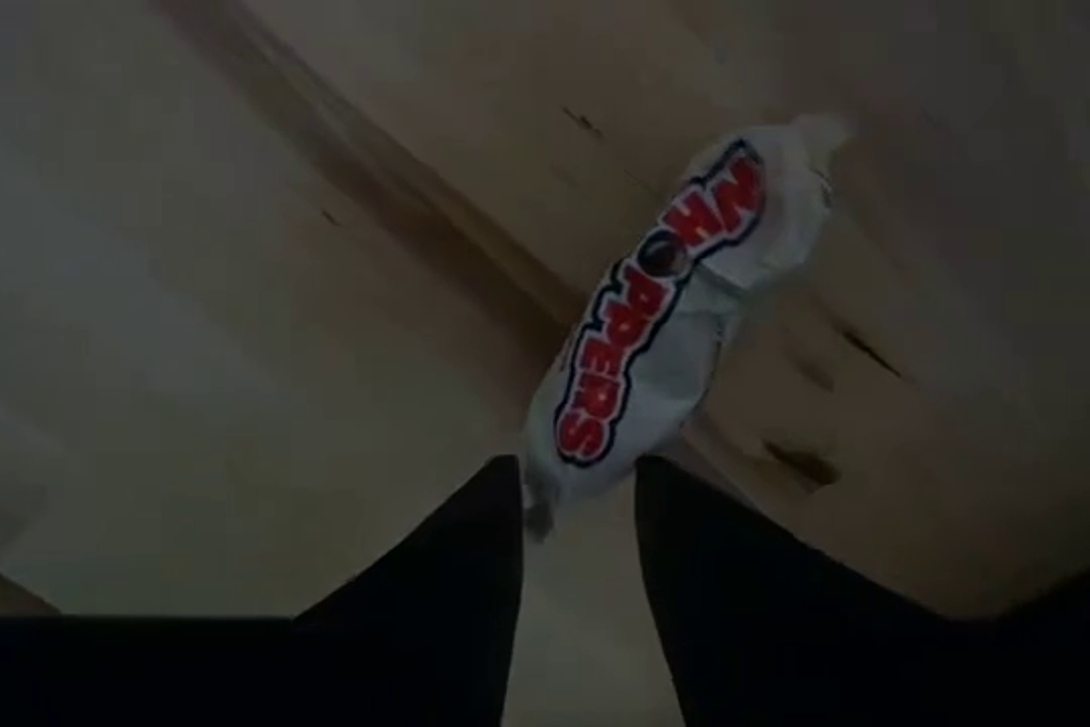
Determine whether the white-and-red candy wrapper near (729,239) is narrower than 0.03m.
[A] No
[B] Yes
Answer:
[B]
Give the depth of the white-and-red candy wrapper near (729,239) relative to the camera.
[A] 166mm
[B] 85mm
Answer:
[B]
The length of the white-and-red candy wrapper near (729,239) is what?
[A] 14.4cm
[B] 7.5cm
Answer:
[B]
